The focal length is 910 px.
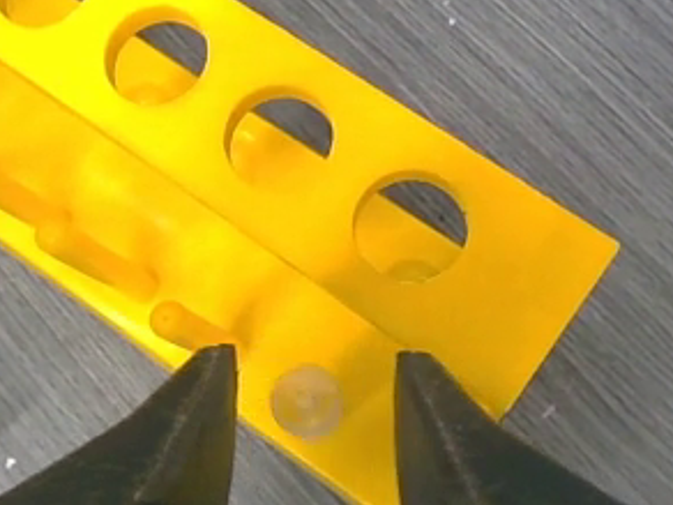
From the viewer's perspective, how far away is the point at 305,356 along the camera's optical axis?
247 millimetres

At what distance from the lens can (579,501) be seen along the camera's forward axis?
83 mm

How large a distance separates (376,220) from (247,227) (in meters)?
0.083

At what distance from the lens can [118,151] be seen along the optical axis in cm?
26.5

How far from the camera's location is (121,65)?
269mm

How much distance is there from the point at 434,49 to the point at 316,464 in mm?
129

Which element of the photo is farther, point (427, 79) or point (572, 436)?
point (427, 79)

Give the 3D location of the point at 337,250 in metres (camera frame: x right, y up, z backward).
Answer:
(0.000, 0.000, -0.173)

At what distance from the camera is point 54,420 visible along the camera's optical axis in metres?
0.264

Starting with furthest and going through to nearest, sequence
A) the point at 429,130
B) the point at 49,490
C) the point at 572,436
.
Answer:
the point at 572,436
the point at 429,130
the point at 49,490

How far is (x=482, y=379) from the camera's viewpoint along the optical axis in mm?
165

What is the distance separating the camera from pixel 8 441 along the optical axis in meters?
0.264

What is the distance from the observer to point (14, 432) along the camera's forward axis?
0.264 metres

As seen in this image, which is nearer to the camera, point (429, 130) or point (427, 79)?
point (429, 130)

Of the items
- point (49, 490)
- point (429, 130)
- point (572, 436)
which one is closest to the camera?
point (49, 490)

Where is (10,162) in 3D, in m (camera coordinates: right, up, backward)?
(-0.097, 0.027, -0.267)

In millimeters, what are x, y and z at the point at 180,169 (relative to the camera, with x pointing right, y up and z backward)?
(-31, 16, -180)

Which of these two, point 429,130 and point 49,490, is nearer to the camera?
point 49,490

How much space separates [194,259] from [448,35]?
4.08 inches

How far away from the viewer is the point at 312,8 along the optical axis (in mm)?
285

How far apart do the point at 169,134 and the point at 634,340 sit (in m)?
0.146

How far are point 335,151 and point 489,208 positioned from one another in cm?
3.2
